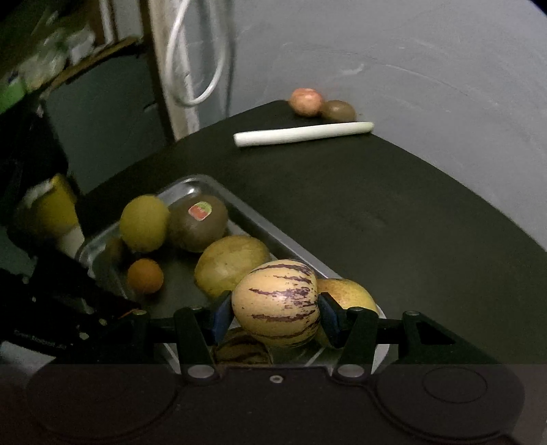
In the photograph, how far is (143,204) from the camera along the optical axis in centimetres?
23.7

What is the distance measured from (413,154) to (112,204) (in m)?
0.51

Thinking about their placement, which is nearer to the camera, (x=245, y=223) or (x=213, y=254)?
(x=213, y=254)

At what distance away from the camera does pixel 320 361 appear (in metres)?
0.20

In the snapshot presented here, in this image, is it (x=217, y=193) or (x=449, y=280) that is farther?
(x=217, y=193)

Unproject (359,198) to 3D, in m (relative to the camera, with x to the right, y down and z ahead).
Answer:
(0.107, -0.049, 0.324)

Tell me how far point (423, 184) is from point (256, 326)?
1.146ft

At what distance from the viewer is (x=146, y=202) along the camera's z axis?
0.24 metres

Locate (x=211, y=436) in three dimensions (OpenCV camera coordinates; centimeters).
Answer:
(-1.2, 3.6, 3.5)

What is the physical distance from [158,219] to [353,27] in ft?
1.43

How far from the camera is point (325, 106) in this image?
42.5cm

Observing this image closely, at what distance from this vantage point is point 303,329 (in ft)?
0.42

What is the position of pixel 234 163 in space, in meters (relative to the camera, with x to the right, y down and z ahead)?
(-0.066, -0.108, 0.370)

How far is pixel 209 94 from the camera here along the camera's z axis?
57.4 centimetres

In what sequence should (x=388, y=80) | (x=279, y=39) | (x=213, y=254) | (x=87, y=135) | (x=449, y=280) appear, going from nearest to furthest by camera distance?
(x=213, y=254)
(x=449, y=280)
(x=388, y=80)
(x=279, y=39)
(x=87, y=135)

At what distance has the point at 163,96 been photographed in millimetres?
626

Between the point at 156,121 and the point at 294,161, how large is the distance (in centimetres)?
88.9

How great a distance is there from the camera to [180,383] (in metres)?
0.05

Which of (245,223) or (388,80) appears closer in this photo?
(245,223)

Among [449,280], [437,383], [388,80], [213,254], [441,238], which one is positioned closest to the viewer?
[437,383]

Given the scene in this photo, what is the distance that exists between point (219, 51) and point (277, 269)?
622 mm

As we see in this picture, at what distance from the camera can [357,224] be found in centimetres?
29.7

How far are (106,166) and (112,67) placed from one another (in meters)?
0.42
